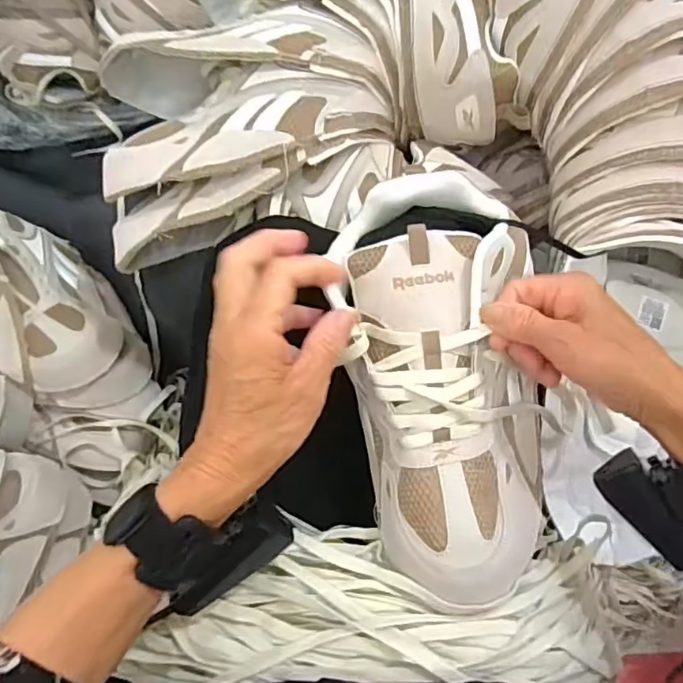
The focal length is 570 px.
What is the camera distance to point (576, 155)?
0.455 m

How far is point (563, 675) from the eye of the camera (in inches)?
12.44

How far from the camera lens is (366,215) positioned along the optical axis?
39.6 centimetres

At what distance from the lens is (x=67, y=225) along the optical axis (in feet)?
2.843

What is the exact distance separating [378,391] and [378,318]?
0.048 meters

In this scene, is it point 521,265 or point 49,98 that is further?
point 49,98

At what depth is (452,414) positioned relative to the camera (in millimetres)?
343

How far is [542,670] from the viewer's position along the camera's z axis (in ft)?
1.025

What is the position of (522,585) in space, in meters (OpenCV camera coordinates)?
(0.114, 0.151, 0.339)

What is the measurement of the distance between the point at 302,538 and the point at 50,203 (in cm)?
66.8

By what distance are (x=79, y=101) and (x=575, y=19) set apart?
23.38 inches

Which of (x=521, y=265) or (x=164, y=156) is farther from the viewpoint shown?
(x=164, y=156)

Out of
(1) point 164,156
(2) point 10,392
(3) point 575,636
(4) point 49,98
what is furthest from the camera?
(4) point 49,98

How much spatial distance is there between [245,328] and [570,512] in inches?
12.32

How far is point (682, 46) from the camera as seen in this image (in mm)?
422

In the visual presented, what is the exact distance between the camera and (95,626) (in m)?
0.277

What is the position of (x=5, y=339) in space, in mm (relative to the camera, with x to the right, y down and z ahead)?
(-301, -1, 589)

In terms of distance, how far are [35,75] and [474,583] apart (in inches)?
28.20

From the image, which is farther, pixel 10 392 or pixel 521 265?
pixel 10 392

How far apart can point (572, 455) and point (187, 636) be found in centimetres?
30.0

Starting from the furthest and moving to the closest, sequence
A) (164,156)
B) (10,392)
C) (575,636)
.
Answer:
1. (10,392)
2. (164,156)
3. (575,636)

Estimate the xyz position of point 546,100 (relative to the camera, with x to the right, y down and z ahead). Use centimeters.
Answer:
(17.4, -20.0, 45.9)

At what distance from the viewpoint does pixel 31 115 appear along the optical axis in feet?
2.453
